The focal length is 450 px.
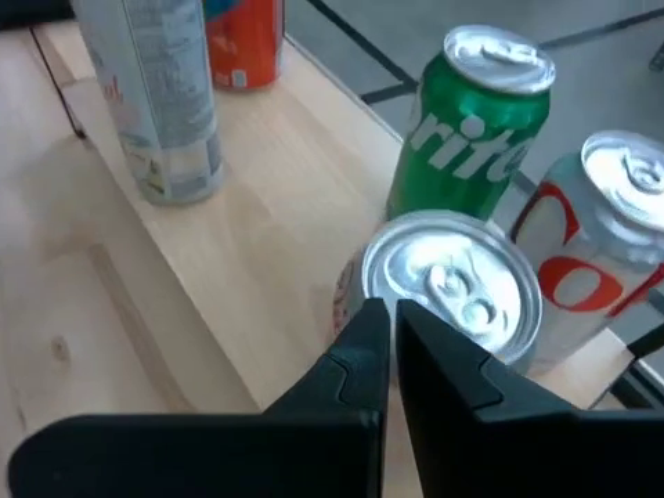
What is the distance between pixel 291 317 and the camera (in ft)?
0.84

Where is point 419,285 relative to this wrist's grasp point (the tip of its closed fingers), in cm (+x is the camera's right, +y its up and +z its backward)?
(0.7, 0.7, -1.7)

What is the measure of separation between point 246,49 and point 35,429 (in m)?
0.28

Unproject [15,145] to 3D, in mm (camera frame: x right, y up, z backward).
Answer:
(-256, 84, -377)

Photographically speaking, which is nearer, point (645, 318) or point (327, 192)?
point (327, 192)

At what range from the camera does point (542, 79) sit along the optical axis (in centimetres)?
19.6

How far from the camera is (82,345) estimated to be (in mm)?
283

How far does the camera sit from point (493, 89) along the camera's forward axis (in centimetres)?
19.5

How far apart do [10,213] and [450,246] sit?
33.8cm

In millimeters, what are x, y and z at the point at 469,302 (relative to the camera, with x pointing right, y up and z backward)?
(38, -15, -123)

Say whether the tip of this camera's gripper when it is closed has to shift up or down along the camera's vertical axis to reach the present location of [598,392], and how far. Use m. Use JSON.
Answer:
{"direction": "down", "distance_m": 0.064}

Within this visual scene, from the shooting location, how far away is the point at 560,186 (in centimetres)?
17.3

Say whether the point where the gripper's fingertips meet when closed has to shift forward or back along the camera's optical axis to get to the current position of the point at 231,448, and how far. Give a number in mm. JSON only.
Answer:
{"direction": "back", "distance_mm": 73}

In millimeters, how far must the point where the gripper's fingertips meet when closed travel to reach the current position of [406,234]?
34

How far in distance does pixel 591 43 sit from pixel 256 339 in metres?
2.82

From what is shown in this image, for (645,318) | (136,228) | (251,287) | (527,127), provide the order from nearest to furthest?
(527,127) < (251,287) < (136,228) < (645,318)

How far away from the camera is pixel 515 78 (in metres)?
0.20

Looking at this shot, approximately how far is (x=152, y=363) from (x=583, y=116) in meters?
2.15

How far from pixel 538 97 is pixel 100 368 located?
11.10 inches

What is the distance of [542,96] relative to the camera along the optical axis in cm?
20.0

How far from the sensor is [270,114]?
360 mm

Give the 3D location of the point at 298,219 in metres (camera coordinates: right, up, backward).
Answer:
(-0.022, 0.020, -0.298)

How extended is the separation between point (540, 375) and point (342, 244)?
0.457ft

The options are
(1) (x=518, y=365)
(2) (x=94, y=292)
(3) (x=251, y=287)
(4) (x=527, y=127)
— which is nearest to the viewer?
(1) (x=518, y=365)

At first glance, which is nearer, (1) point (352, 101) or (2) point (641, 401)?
(2) point (641, 401)

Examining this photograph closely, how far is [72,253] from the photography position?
321mm

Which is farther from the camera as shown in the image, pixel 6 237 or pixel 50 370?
pixel 6 237
